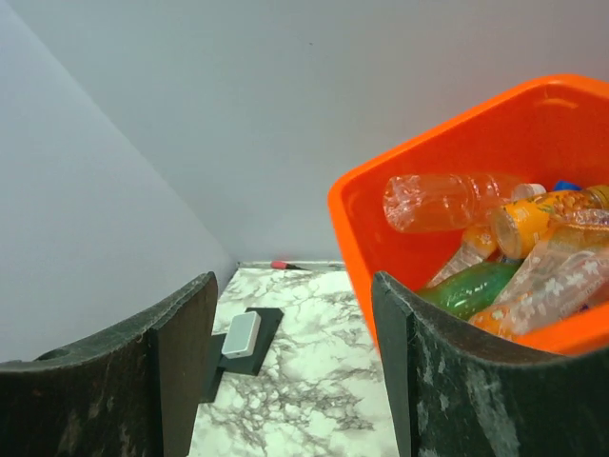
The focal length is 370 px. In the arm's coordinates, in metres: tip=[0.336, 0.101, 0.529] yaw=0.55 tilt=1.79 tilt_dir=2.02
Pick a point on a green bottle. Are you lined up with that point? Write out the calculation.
Green bottle: at (476, 286)
Where the gripper would land if lowered straight down: below the picture
Gap right in the picture ≈ 0.090 m
Gap up in the picture ≈ 0.169 m
Picture right, in the arm's axes = (cos(yaw), sin(yaw)) = (cos(0.55), sin(0.55)) = (0.853, 0.523)
Picture up, in the arm's axes = (-sin(yaw), cos(yaw)) = (-0.523, 0.853)
Move = gap right × picture right + gap up × picture up = 0.090 × (0.853, 0.523) + 0.169 × (-0.523, 0.853) = (-0.012, 0.191) m
New position = tip + move = (0.336, 0.101) + (-0.012, 0.191) = (0.324, 0.292) m
Length of the move = √((-0.012)² + 0.191²) = 0.191 m
Lined up (within 0.02 m)? 0.191 ≥ 0.02, so no
